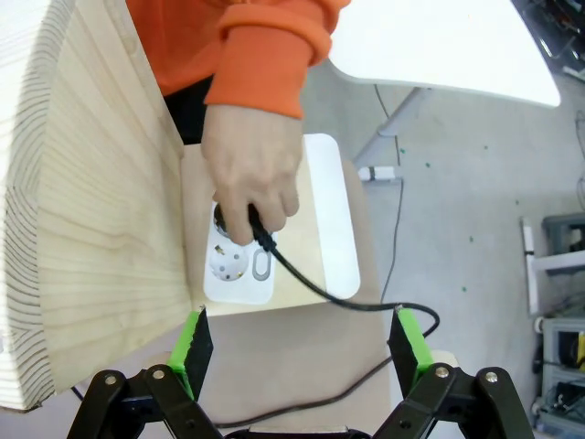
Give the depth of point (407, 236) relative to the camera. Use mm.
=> 1401 mm
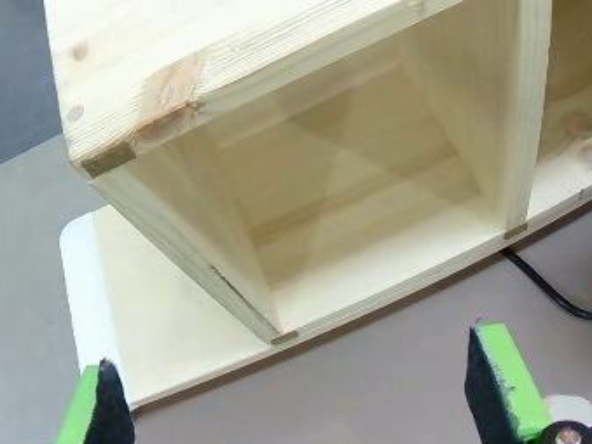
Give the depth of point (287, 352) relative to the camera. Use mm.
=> 528 mm
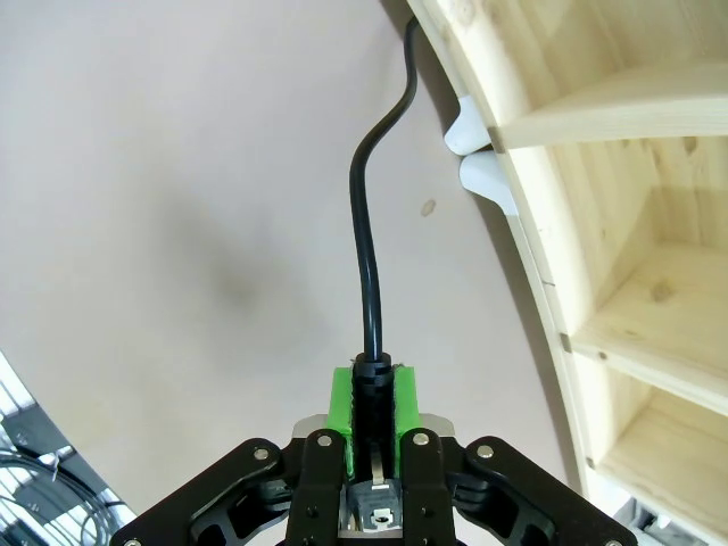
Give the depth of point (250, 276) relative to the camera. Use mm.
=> 290 mm
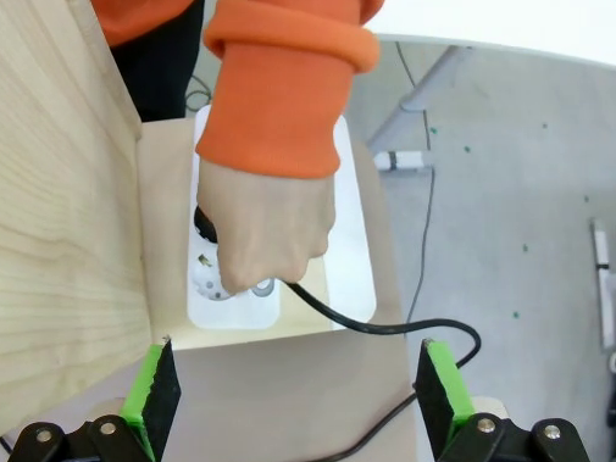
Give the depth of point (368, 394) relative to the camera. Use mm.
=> 405 mm
